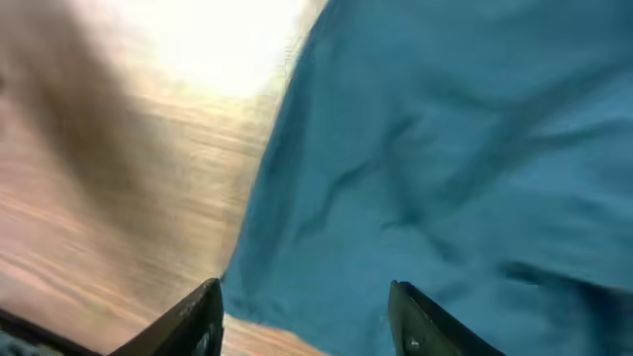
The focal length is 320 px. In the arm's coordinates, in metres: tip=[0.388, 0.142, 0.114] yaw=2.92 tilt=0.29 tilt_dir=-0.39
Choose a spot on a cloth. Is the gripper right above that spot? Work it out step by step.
Cloth: at (445, 182)
Going straight down, the gripper lands at: (369, 161)
Error right in the picture ≈ 0.047 m
Error up in the picture ≈ -0.009 m
Picture right, in the arm's axes = (cos(yaw), sin(yaw)) = (cos(2.92), sin(2.92)) = (-0.976, 0.220)
Picture up, in the arm's axes = (-sin(yaw), cos(yaw)) = (-0.220, -0.976)
Move = error right × picture right + error up × picture up = 0.047 × (-0.976, 0.220) + (-0.009) × (-0.220, -0.976) = (-0.044, 0.019) m
Target = tip + move = (0.388, 0.142) + (-0.044, 0.019) = (0.344, 0.161) m
Length of the move = √((-0.044)² + 0.019²) = 0.048 m
Lined up (within 0.02 m)? 0.048 ≥ 0.02, so no
